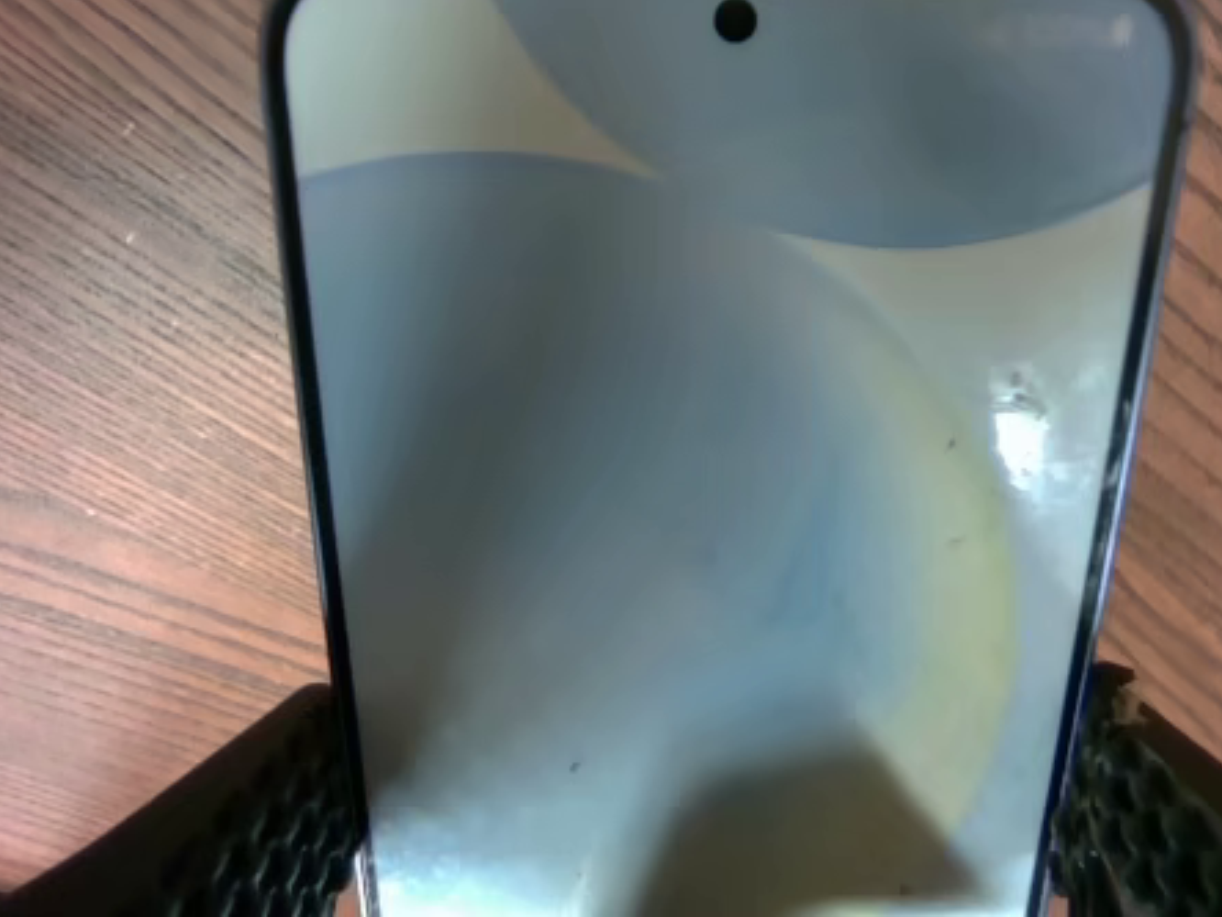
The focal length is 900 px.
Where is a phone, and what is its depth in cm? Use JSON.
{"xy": [725, 205], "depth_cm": 6.7}
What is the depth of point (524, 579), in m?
0.079
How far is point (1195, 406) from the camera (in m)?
0.210
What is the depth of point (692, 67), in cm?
6.3
